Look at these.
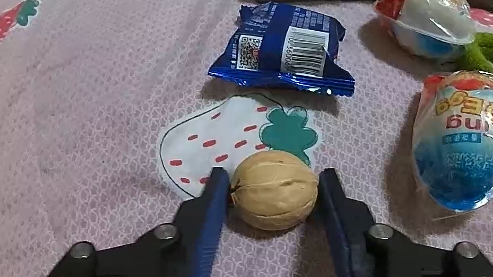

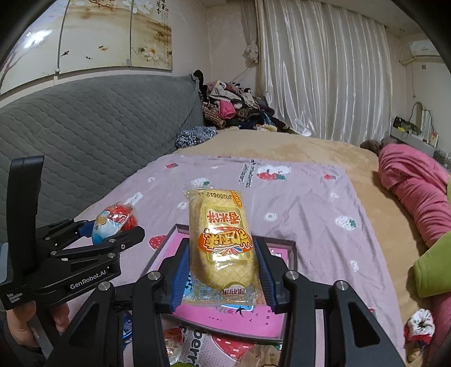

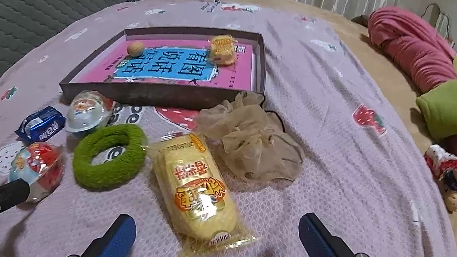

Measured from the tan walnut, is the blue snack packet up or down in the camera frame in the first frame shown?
up
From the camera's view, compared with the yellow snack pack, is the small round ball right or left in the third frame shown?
left
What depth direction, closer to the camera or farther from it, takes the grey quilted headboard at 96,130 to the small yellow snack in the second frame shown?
closer
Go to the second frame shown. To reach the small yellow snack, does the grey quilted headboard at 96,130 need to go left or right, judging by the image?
right
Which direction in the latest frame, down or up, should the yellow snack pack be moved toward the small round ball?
up
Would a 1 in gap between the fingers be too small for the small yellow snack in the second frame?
yes
